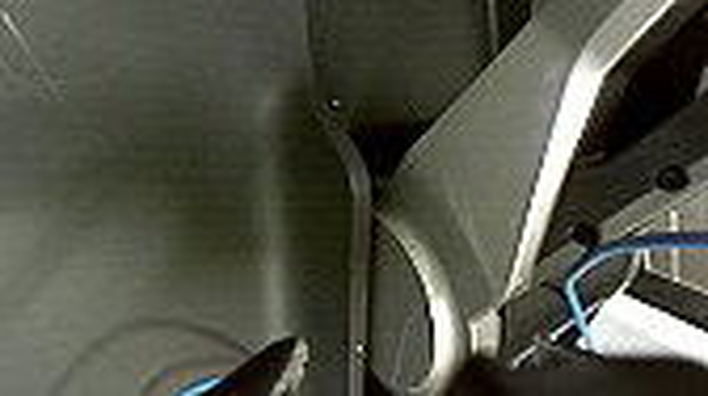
How far back from the lens is the spot at pixel (246, 318) in centimeters?
Answer:
approximately 20.6 centimetres
How far back from the lens is the spot at pixel (170, 242) in centimeters?
Answer:
approximately 17.6 centimetres
How far back from the lens is the spot at pixel (461, 351) in centimeters?
Answer:
approximately 16.9 centimetres
